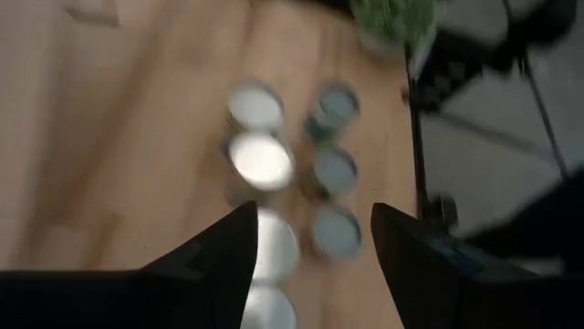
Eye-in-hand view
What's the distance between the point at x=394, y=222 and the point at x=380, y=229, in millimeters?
11 mm

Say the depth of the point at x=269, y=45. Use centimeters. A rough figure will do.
53 cm

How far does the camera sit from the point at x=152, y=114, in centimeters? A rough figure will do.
41 cm

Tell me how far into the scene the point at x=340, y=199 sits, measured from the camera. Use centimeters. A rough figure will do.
44 cm

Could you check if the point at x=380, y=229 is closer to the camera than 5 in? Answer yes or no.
Yes

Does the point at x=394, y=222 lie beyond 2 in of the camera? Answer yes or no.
Yes

